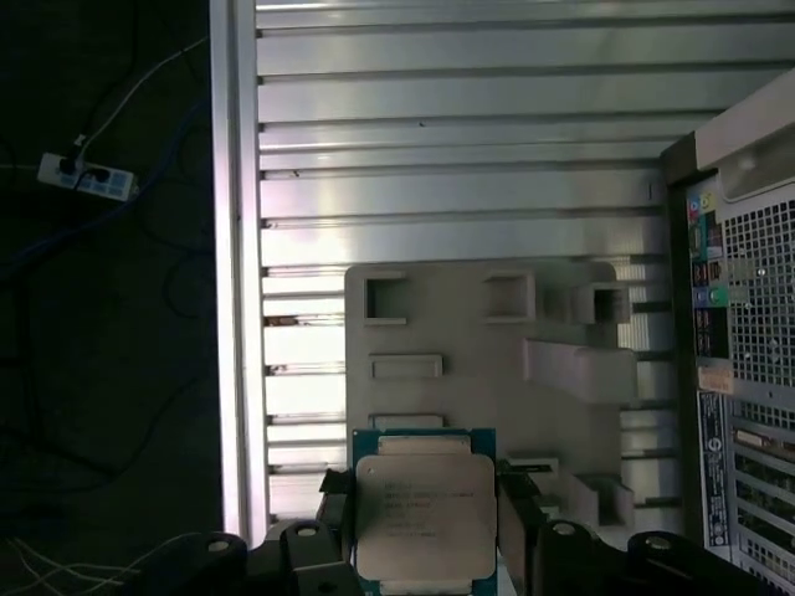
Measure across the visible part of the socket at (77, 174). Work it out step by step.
Physical span ~ 24.5 cm
Opposite edges: (40, 166), (136, 189)
Apparent span = sqrt((136 - 40)**2 + (189 - 166)**2) = 99 px
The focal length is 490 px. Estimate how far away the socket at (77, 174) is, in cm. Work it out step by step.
Distance from the camera = focal length * physical span / apparent span = 490 * 24.5 / 99 = 121.3 cm
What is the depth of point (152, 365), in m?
1.206
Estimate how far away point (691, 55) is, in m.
0.403
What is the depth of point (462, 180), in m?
0.400
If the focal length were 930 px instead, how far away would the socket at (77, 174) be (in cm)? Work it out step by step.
Distance from the camera = focal length * physical span / apparent span = 930 * 24.5 / 99 = 230.2 cm
